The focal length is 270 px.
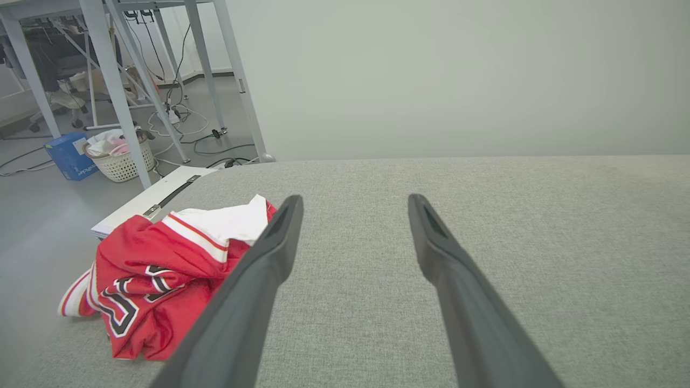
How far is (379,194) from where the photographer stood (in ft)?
1.202

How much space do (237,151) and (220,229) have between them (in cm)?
121.5

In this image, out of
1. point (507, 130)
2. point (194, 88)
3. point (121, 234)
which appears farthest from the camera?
point (194, 88)

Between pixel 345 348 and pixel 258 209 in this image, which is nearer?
pixel 345 348

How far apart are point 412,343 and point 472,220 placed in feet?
0.535

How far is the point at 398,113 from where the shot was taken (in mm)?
640

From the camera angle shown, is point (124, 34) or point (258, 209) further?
point (124, 34)

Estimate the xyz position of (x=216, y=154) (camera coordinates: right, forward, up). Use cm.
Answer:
(-66.5, 136.5, 15.8)

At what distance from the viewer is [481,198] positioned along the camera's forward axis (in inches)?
13.49

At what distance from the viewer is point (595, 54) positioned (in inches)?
19.84

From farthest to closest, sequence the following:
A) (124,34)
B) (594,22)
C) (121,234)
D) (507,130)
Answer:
(124,34)
(507,130)
(594,22)
(121,234)

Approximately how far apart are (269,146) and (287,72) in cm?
22.0

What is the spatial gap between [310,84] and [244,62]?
0.542 feet

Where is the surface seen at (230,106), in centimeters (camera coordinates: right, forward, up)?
(-88.3, 203.6, 60.9)

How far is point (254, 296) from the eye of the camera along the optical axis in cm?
6.7

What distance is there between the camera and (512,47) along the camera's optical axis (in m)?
0.522

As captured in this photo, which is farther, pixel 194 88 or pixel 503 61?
pixel 194 88

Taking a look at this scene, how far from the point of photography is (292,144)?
2.427 ft

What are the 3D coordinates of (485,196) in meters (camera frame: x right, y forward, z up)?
(0.187, 0.344, -0.016)

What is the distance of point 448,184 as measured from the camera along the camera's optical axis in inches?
14.86

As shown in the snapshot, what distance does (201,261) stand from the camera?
0.242 meters

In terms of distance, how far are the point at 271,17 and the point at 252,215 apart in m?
0.474

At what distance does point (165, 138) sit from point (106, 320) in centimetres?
165.0
